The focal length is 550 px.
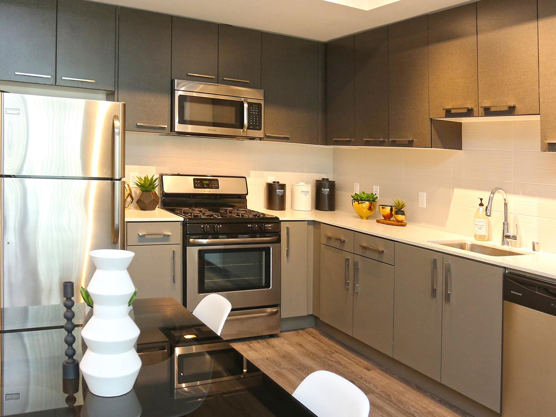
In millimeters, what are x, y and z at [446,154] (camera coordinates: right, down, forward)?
(1164, -370, 3784)

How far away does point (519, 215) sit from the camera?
3.25 meters

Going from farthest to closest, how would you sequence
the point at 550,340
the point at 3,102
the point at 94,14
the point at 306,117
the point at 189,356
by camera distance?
the point at 306,117 > the point at 94,14 > the point at 3,102 > the point at 550,340 > the point at 189,356

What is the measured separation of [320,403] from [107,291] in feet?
2.05

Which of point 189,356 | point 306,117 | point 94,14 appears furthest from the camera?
point 306,117

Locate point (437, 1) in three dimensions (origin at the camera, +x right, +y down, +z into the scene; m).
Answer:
(0.97, -1.27, 3.34)

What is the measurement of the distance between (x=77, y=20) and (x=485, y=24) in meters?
2.60

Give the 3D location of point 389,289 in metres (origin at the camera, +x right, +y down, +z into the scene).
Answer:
(0.70, 0.51, 3.45)

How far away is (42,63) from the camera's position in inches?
140

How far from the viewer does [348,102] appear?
4.39 metres

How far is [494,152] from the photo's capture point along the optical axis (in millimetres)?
3414

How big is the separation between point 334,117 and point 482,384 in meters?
2.49

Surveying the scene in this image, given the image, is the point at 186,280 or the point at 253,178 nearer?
the point at 186,280

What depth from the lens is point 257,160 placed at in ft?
15.6

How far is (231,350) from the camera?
1.69m

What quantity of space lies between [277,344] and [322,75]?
226 centimetres

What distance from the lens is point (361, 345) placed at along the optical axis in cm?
387

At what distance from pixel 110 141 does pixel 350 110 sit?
1914 millimetres

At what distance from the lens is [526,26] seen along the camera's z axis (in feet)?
9.52

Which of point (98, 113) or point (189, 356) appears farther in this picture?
point (98, 113)

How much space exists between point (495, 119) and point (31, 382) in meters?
2.88

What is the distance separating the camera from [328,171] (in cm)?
508

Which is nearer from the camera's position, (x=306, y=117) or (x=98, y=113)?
(x=98, y=113)
